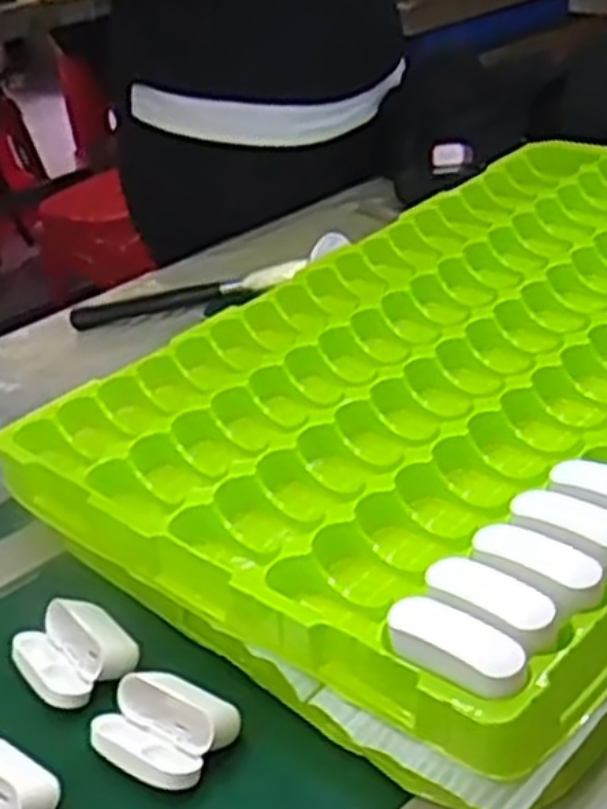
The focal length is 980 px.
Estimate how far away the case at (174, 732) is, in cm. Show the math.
Opposite edges: (122, 677), (234, 743)
Real size ≈ 6.3 cm
Size in the image = sqrt((234 - 122)^2 + (743 - 677)^2) = 130 px
Distance = focal length * real size / size in the image = 980 * 6.3 / 130 = 47.5 cm
